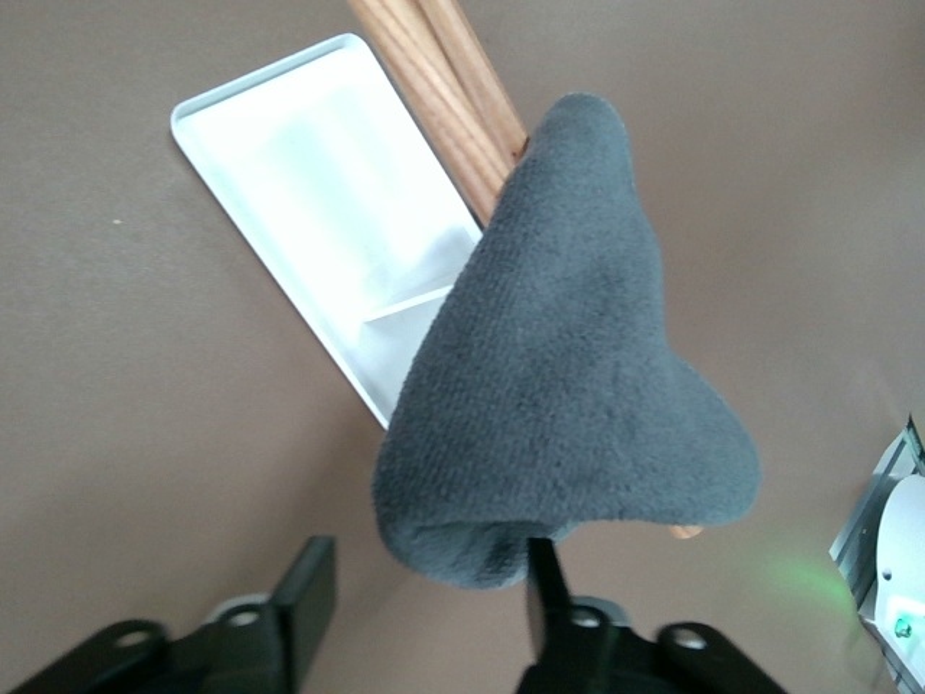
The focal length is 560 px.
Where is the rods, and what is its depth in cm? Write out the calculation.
Position in the image: (434, 73)
Endpoints: (415, 112), (492, 67)
Apparent span = sqrt((492 - 415)^2 + (112 - 67)^2) = 89 px
Actual span: about 3.2 cm
Depth = focal length * actual span / apparent span = 560 * 3.2 / 89 = 20.1 cm
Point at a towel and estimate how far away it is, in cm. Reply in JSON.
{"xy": [564, 389], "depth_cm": 14.4}
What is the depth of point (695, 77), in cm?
41.7
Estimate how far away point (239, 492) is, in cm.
24.0
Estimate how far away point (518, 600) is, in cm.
30.8
